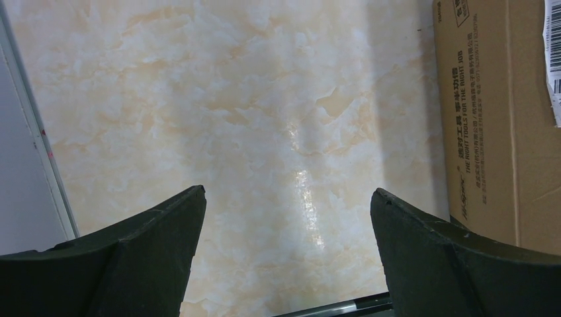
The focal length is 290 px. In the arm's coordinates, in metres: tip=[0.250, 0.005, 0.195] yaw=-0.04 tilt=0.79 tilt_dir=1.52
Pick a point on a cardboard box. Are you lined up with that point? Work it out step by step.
Cardboard box: pixel (501, 132)
Spot straight below the gripper: (283, 162)
Gap right in the image ≈ 0.171 m
Gap up in the image ≈ 0.034 m
Image right, in the arm's axes = (cos(yaw), sin(yaw)) = (cos(-0.04), sin(-0.04)) = (0.999, -0.040)
Image up, in the arm's axes = (-sin(yaw), cos(yaw)) = (0.040, 0.999)
Move = gap right × image right + gap up × image up = 0.171 × (0.999, -0.040) + 0.034 × (0.040, 0.999) = (0.172, 0.027) m
Goal = tip + move = (0.250, 0.005) + (0.172, 0.027) = (0.422, 0.032) m
Distance to move = √(0.172² + 0.027²) = 0.174 m
Lined up (within 0.02 m)? 0.174 ≥ 0.02, so no
